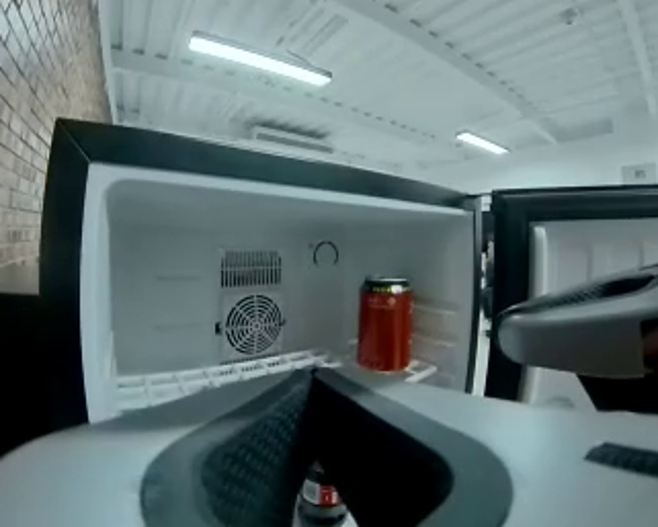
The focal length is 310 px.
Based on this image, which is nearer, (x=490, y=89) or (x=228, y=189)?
(x=228, y=189)

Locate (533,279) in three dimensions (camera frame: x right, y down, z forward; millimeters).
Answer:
(218, 23, 304)

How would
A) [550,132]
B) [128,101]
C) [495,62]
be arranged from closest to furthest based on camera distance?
[495,62] → [128,101] → [550,132]

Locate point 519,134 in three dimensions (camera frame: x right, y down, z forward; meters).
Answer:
(2.739, -1.732, 3.791)

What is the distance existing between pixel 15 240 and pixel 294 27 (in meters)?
2.025

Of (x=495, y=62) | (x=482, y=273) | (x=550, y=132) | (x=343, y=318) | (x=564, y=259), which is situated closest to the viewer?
(x=564, y=259)

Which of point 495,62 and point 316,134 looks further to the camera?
point 316,134

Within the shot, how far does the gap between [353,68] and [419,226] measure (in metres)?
2.759

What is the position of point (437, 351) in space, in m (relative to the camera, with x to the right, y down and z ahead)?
(0.137, 0.113, 0.386)

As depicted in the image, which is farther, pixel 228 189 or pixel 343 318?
pixel 343 318

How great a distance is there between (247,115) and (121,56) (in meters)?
1.669

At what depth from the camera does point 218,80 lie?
258.8 cm

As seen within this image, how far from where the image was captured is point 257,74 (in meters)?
2.684

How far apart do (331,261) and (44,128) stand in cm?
130.3

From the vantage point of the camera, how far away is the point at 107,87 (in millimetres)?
1966

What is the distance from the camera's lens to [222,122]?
3.635m

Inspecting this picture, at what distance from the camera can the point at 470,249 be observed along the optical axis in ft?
1.160

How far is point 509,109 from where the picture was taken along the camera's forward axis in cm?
303.4

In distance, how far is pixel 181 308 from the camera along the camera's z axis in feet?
1.146

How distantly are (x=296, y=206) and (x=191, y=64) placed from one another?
10.203 feet

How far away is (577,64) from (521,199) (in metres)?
3.281

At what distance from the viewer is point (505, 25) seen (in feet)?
5.860

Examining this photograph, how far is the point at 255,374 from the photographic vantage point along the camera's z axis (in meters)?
0.367
